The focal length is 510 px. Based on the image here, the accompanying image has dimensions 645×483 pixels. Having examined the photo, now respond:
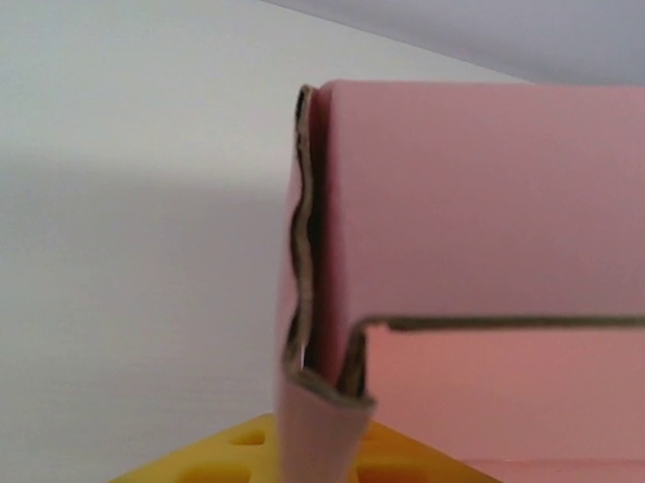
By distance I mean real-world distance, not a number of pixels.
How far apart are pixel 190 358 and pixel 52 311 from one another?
6.4 centimetres

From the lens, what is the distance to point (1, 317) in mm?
206

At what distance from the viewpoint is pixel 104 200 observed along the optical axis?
260mm

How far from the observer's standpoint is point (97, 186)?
10.39 inches

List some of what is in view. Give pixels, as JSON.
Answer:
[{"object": "paper box", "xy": [513, 202]}]

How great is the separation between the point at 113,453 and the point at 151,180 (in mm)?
148

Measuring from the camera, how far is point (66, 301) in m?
0.220

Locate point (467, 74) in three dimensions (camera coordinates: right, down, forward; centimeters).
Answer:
(14.9, -17.3, 53.2)

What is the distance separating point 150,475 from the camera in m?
0.066

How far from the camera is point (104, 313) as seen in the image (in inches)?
8.86

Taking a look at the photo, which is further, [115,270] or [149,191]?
[149,191]

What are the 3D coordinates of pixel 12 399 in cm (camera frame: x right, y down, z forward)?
(-12.0, 6.1, 18.9)

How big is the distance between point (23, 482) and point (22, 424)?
0.070 ft

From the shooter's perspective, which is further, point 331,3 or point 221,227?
point 331,3

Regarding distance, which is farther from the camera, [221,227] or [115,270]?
[221,227]

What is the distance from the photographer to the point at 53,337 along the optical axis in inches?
8.24

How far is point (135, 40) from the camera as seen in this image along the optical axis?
34.8 centimetres

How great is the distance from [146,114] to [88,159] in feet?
0.179
